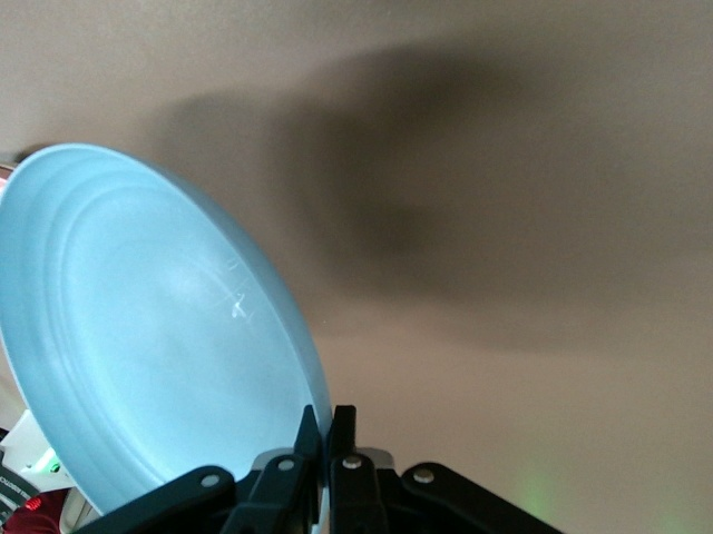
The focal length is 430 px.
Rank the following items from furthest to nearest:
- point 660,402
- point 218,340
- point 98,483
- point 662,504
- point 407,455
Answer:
point 407,455
point 662,504
point 660,402
point 98,483
point 218,340

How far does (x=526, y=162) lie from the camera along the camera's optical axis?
0.684ft

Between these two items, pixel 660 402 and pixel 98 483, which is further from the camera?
pixel 660 402

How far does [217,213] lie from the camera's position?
143 mm

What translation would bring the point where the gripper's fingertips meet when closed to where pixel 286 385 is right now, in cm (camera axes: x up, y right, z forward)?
(1.3, -1.8, 0.9)

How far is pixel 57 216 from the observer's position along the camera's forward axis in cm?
17.4

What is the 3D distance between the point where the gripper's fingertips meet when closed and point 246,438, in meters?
0.05

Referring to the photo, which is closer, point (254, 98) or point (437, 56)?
point (437, 56)

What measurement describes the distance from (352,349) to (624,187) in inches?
9.11

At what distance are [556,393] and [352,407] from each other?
20.8 cm

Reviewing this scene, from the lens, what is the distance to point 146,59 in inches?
9.94

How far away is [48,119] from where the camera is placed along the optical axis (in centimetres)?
31.6

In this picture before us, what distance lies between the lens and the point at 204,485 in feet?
0.35

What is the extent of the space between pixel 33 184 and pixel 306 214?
151 mm

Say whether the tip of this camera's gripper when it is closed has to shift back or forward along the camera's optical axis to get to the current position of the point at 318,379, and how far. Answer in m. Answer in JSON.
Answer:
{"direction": "back", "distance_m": 0.020}

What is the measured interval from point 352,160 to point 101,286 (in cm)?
14.1

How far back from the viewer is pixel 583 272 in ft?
0.77

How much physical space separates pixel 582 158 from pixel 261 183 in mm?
186

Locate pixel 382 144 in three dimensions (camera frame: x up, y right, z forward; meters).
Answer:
(0.067, 0.012, 0.230)

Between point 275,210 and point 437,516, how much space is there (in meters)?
0.23

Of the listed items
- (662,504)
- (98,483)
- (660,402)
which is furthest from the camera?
(662,504)

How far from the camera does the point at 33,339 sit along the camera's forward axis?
7.95 inches

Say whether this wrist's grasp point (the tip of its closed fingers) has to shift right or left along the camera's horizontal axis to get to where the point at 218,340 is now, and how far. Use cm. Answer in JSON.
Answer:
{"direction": "left", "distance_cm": 4.9}

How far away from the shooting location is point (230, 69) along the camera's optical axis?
0.775ft

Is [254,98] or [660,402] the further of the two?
[660,402]

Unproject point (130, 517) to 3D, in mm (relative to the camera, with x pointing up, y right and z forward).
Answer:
(-56, -51, 95)

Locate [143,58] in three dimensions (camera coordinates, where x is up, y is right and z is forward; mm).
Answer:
(125, -128, 252)
